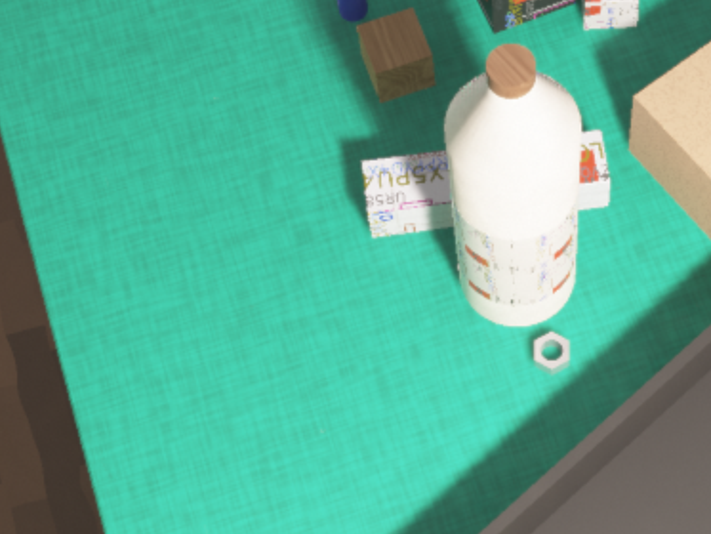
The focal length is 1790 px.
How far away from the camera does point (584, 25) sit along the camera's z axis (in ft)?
4.693

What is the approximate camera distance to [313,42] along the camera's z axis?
1.454m

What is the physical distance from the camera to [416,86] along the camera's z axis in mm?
1421

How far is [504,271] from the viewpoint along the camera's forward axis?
49.10 inches

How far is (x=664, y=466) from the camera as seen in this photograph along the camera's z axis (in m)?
1.280
